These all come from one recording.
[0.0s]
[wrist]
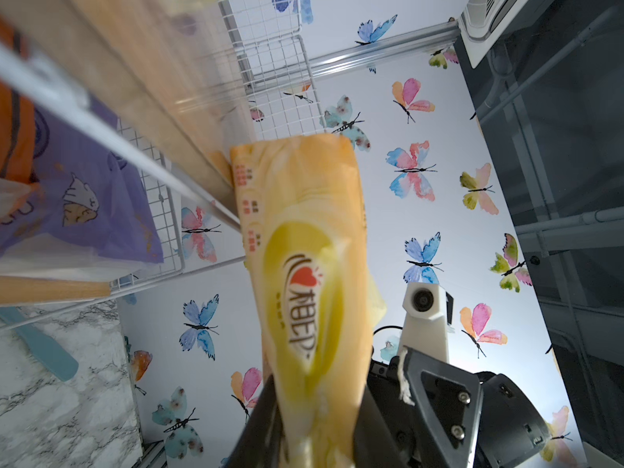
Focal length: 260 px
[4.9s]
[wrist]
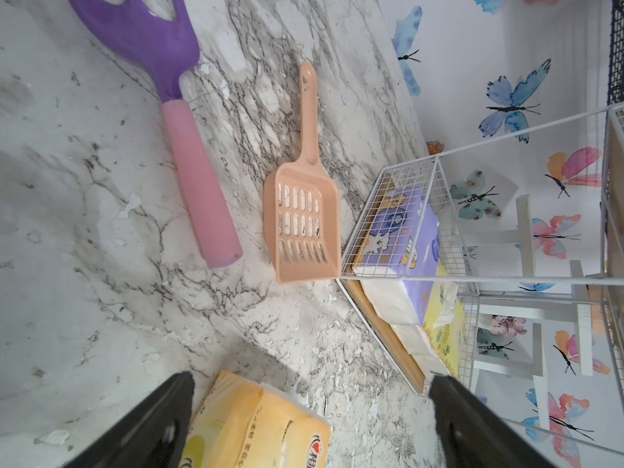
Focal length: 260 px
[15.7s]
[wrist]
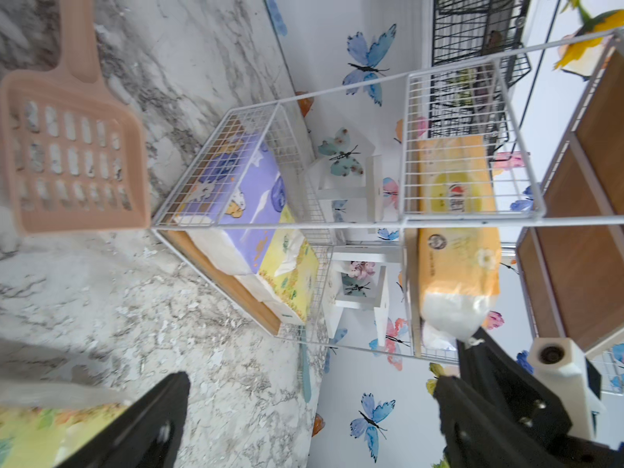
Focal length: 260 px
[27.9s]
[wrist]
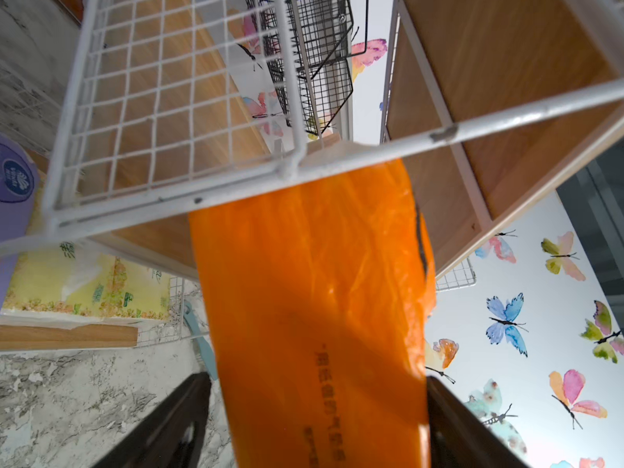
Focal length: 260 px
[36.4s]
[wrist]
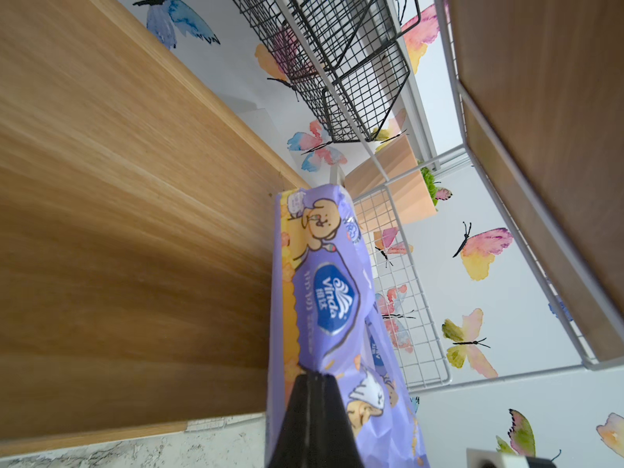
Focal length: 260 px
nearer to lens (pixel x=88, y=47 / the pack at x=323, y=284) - The pack at x=323, y=284
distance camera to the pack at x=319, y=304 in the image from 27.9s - 3.0 inches
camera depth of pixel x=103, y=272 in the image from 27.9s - 10.8 inches
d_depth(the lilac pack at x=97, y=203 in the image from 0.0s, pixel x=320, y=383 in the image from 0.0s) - 4.4 inches
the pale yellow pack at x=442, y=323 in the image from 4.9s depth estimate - 13.7 inches
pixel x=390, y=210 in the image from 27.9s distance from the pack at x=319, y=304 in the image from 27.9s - 1.3 inches
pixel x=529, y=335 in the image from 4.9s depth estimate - 24.0 inches
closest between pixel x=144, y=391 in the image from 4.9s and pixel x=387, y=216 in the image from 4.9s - Pixel x=144, y=391 in the image from 4.9s
